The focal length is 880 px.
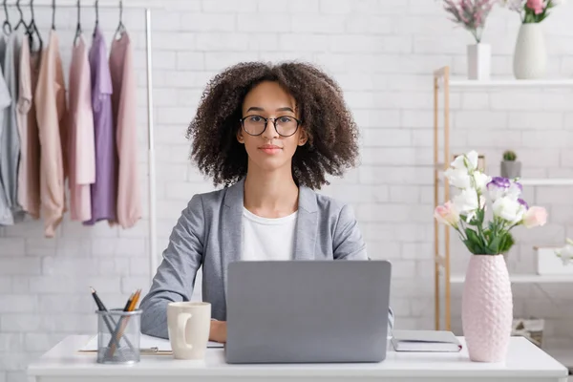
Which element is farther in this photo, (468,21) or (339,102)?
(468,21)

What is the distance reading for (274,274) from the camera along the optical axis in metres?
1.63

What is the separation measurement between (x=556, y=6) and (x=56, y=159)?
2226 millimetres

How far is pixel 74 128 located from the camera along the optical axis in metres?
3.56

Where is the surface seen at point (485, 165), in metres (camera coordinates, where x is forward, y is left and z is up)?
(3.85, -0.87, 0.11)

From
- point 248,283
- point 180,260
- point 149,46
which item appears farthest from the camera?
point 149,46

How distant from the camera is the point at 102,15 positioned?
3844mm

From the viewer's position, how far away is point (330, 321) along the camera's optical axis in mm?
1650

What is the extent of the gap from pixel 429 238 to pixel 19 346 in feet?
6.15

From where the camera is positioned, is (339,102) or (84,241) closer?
(339,102)

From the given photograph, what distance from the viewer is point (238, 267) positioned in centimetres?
162

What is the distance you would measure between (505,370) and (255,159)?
88 cm

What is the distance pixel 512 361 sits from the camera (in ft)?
5.64

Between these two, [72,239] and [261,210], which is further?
[72,239]

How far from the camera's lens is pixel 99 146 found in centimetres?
359

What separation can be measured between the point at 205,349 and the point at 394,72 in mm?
2417

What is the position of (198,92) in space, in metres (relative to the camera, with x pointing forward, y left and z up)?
(3.90, 0.39, 0.44)

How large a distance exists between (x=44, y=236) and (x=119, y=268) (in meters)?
0.36

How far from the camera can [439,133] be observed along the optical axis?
153 inches

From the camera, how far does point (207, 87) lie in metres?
2.49

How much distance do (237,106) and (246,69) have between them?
0.10m

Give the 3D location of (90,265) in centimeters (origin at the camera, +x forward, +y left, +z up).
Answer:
(391, 87, -33)

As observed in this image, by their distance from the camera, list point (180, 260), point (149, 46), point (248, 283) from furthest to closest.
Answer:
point (149, 46) > point (180, 260) > point (248, 283)
